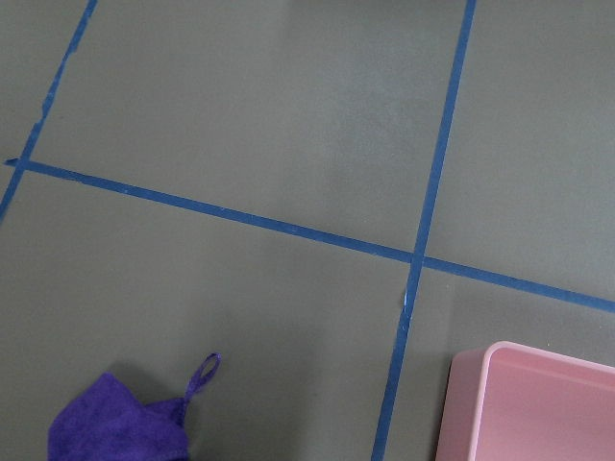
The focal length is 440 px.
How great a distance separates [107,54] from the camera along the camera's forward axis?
18.72 inches

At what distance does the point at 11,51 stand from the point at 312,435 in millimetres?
504

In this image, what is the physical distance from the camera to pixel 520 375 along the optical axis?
1.272 feet

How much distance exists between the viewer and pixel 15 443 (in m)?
0.39

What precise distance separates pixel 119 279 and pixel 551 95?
0.47 m

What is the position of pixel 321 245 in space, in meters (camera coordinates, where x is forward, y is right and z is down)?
(0.423, 0.012, 0.016)

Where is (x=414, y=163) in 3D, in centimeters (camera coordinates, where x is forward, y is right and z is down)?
(44.0, 10.5, -6.5)

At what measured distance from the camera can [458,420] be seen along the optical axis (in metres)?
0.33

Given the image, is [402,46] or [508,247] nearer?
[508,247]

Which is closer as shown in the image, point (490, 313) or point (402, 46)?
point (490, 313)

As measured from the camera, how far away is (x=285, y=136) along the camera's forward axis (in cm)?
44.9

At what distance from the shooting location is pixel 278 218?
430mm

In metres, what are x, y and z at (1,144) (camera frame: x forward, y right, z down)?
(0.454, -0.315, -0.087)

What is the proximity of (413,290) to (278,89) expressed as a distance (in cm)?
24.5

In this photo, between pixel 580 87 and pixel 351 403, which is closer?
pixel 351 403

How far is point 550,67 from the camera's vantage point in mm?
460

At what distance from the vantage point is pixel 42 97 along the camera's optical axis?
46.5 centimetres

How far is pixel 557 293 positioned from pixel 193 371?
339 mm

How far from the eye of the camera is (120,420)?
352 millimetres

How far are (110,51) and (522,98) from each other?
43.6 centimetres

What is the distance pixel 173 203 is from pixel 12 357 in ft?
0.66
